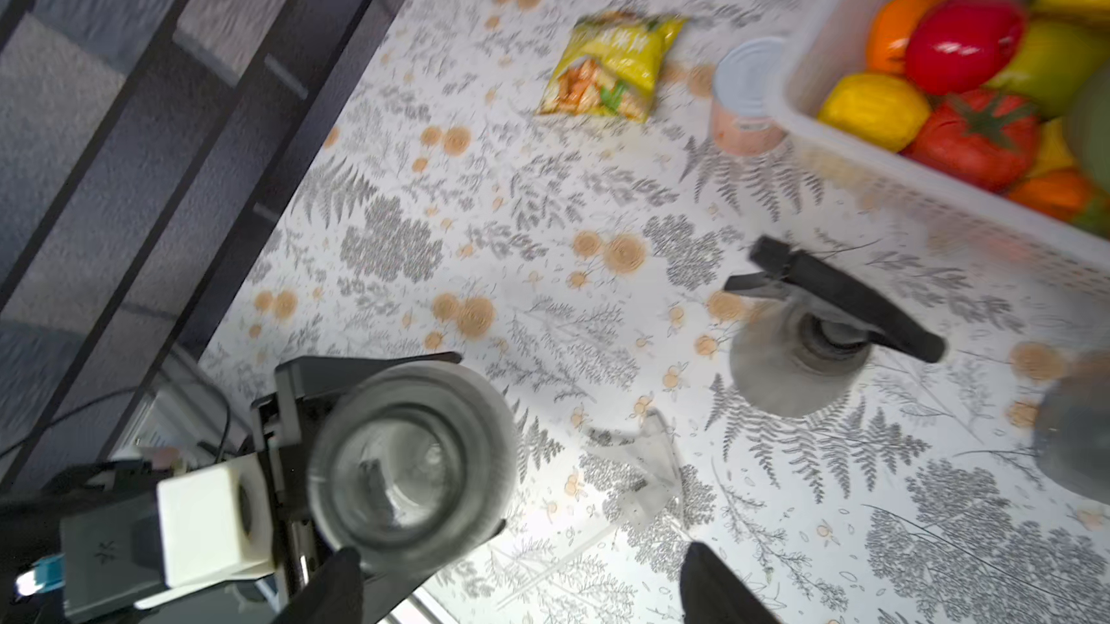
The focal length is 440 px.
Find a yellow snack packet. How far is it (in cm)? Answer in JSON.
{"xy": [604, 79], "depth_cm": 45.1}
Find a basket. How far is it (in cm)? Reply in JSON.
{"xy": [941, 200], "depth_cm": 28.1}
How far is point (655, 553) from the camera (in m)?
0.378
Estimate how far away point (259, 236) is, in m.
0.668
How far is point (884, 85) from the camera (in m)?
0.333
